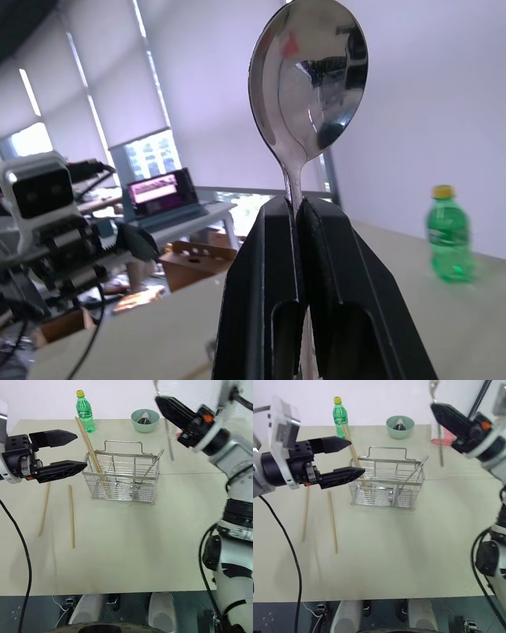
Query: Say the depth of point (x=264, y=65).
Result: Point (x=264, y=65) sits about 11 cm away.
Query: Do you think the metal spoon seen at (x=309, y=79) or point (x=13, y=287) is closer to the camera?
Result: The metal spoon seen at (x=309, y=79), I think.
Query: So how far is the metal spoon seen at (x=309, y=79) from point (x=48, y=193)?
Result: I'd say 23 cm.
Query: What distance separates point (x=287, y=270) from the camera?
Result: Close to 6 cm.
